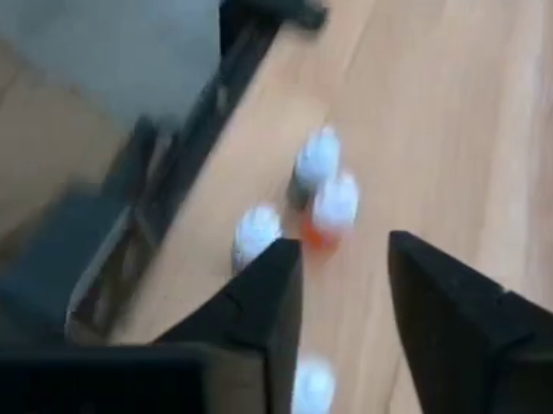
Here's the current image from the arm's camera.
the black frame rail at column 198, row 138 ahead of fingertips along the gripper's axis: 13.0cm
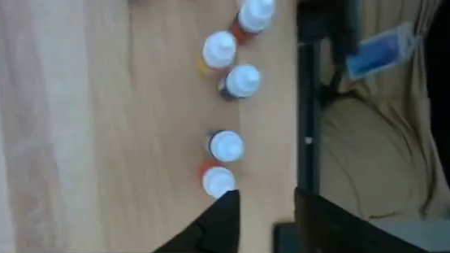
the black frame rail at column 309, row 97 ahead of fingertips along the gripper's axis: 10.5cm
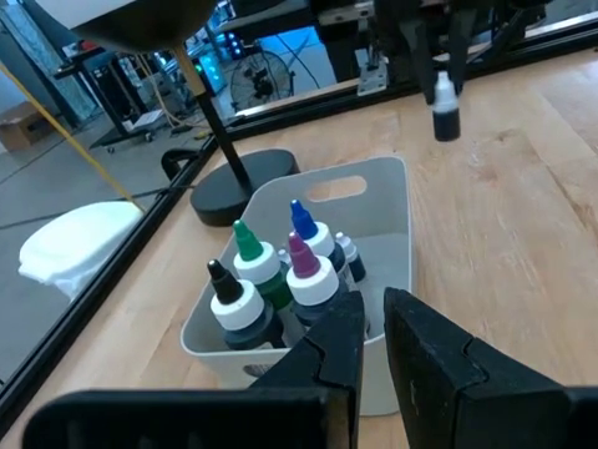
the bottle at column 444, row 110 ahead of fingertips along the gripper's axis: 19.5cm
